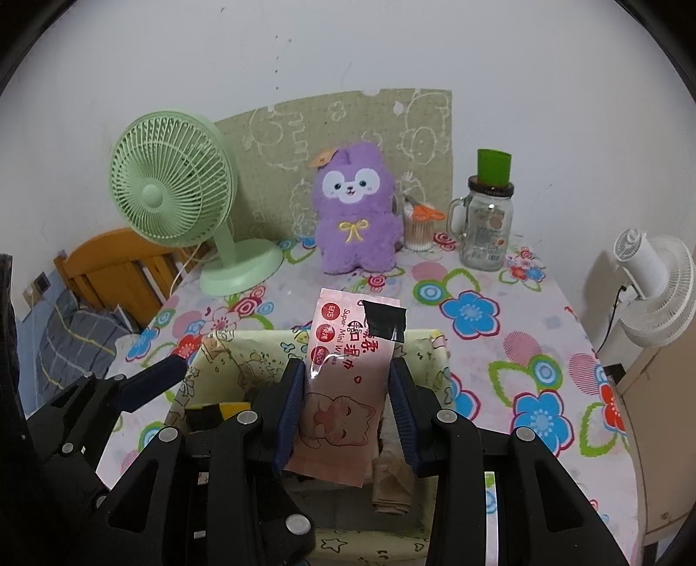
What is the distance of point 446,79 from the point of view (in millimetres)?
317

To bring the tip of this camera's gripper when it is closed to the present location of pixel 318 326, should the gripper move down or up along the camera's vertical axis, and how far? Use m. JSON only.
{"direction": "up", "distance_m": 0.024}

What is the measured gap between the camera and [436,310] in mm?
338

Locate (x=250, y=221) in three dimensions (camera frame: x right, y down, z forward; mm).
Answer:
(-208, -167, 540)

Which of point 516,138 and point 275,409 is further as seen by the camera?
point 516,138

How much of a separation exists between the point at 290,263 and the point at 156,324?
27.4cm

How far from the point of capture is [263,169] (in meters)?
0.463

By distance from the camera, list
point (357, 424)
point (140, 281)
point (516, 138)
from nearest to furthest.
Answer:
point (357, 424) < point (516, 138) < point (140, 281)

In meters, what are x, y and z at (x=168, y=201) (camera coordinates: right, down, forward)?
(-0.229, -0.126, 0.275)

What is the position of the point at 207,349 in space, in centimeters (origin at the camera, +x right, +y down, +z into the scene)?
(-11.7, 4.3, 20.2)

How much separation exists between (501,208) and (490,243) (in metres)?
0.056

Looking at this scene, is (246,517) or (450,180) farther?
(450,180)

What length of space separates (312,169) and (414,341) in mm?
398

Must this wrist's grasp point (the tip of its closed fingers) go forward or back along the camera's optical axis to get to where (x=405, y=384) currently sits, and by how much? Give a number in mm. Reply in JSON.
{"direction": "back", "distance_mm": 33}

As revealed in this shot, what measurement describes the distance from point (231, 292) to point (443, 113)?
18.92 inches

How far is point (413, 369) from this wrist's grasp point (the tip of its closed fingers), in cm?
9.8

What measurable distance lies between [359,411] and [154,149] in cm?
35.8

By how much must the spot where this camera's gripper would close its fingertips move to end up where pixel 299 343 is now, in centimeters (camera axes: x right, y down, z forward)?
(-3.7, -0.2, 7.4)

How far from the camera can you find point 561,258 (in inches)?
19.30

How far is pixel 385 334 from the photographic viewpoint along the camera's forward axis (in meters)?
0.120

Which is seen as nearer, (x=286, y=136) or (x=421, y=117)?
(x=421, y=117)

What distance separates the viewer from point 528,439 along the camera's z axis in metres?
0.060

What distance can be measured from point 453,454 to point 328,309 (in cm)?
8.5

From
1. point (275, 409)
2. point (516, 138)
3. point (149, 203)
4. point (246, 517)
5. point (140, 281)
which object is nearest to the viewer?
point (246, 517)

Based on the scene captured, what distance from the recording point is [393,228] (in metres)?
0.400

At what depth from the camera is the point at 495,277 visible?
37.2 centimetres

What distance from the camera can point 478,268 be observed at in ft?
1.267
